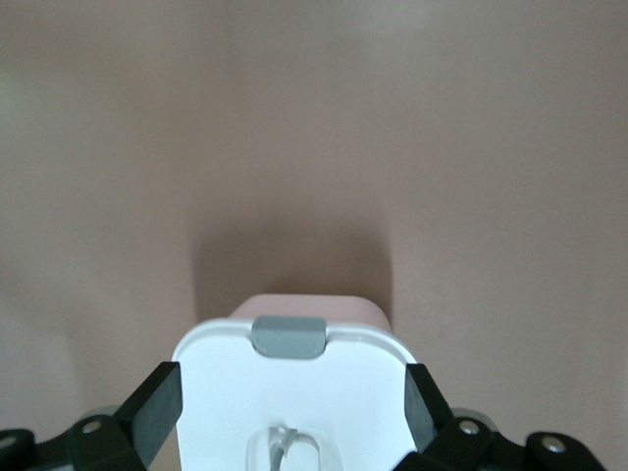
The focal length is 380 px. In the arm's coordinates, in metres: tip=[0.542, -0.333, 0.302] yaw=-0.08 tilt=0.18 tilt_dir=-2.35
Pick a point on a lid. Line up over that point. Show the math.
Lid: pixel (315, 404)
Spot straight below the gripper: (337, 234)
Error right in the image ≈ -0.011 m
Error up in the image ≈ -0.126 m
Image right, in the arm's axes = (cos(yaw), sin(yaw)) = (cos(-0.08), sin(-0.08)) = (0.997, -0.080)
Image up, in the arm's axes = (-sin(yaw), cos(yaw)) = (0.080, 0.997)
Move = error right · image right + error up · image up = -0.011 · (0.997, -0.080) + (-0.126) · (0.080, 0.997) = (-0.021, -0.125) m
Goal = tip + move = (0.542, -0.333) + (-0.021, -0.125) = (0.521, -0.458) m
Length of the move = √((-0.021)² + (-0.125)²) = 0.127 m
Lined up already (within 0.02 m)? 0.127 ≥ 0.02, so no
